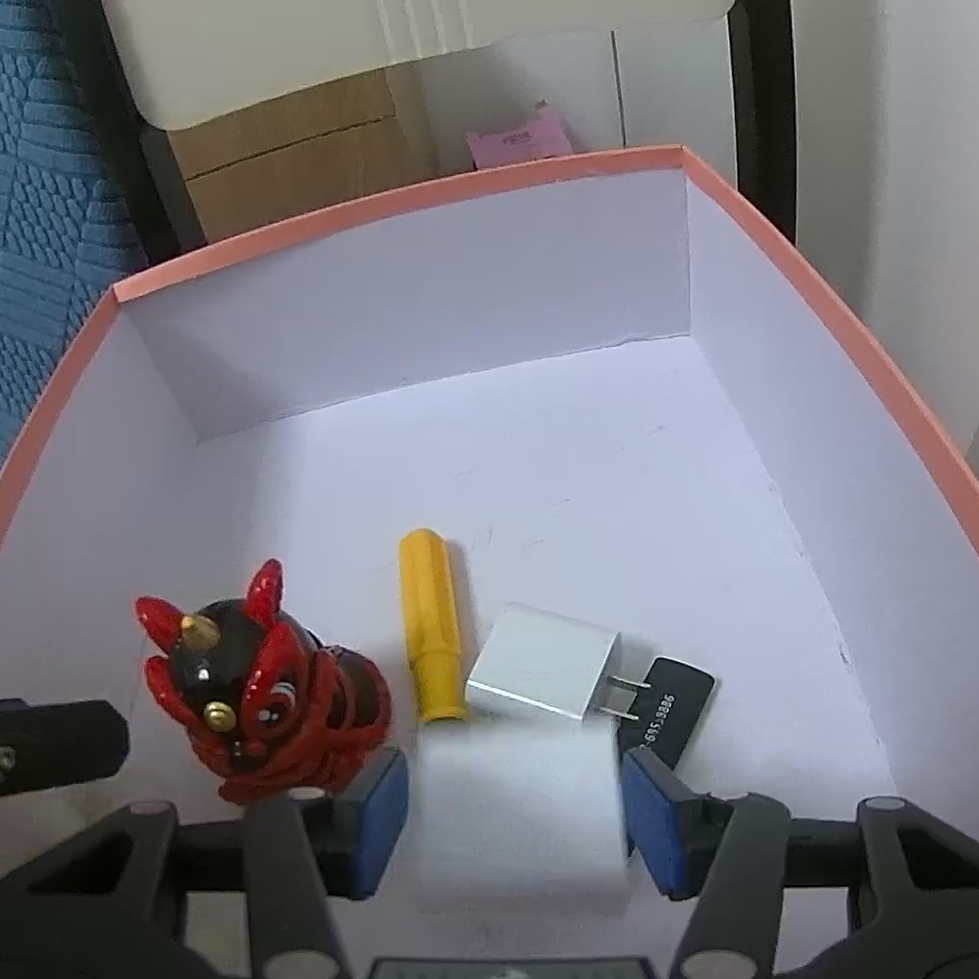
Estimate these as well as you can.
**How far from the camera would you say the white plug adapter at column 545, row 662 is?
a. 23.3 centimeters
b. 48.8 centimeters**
a.

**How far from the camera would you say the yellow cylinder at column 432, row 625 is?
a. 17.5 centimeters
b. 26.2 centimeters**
b.

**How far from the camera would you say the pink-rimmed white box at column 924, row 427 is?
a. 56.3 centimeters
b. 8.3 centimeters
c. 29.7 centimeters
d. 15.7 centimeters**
d.

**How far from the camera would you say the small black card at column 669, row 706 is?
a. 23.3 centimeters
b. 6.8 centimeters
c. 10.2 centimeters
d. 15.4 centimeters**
a.

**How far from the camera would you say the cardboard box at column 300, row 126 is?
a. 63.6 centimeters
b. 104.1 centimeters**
a.

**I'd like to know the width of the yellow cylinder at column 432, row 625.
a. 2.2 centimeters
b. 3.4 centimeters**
a.

